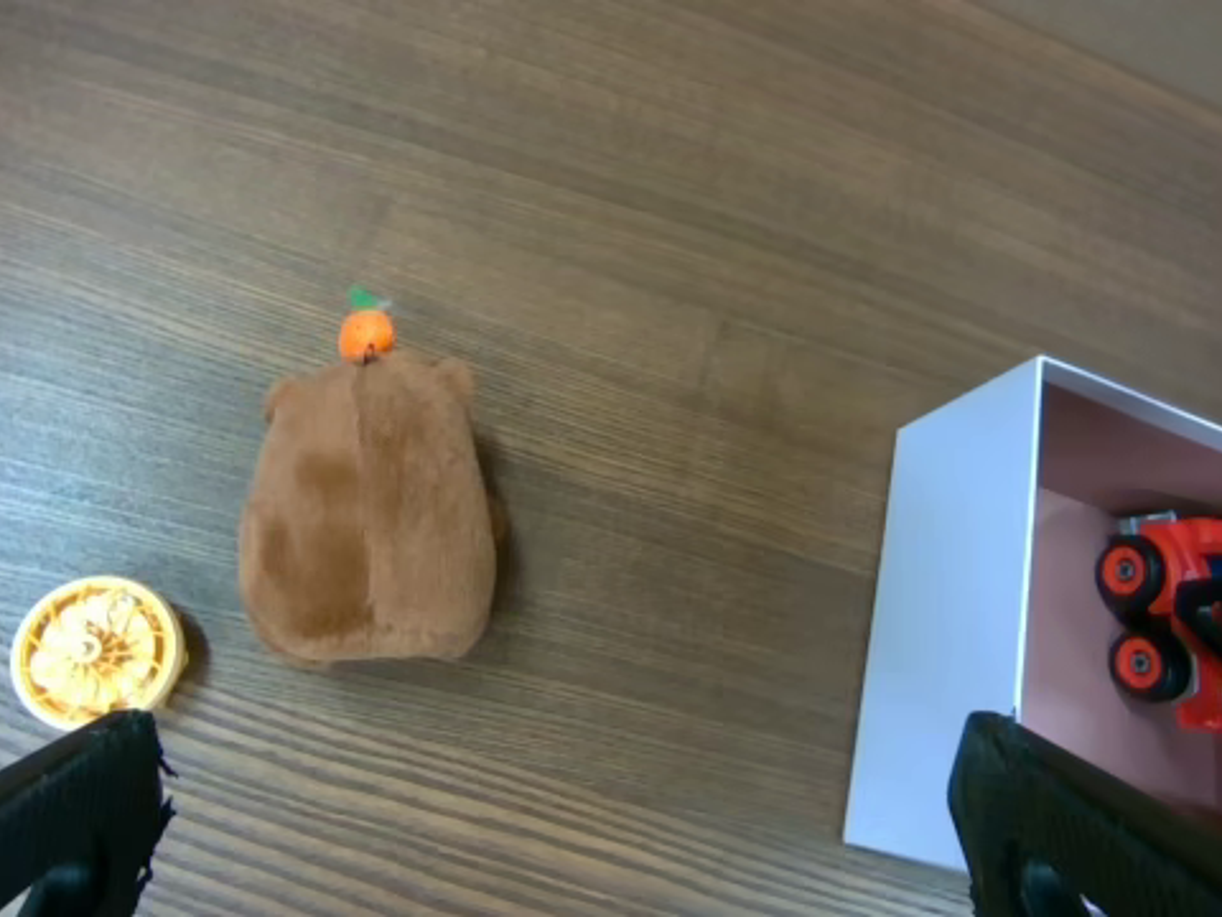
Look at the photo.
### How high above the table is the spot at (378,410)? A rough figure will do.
7 centimetres.

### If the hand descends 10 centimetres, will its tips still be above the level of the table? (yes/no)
Yes.

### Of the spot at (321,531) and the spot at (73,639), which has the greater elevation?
The spot at (321,531).

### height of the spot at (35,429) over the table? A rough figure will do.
0 centimetres.

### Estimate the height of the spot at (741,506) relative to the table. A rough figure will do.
0 centimetres.

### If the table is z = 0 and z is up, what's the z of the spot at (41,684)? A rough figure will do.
2 centimetres.

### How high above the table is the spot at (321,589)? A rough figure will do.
7 centimetres.

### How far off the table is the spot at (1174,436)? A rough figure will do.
8 centimetres.

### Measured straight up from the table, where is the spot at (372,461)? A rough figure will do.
8 centimetres.

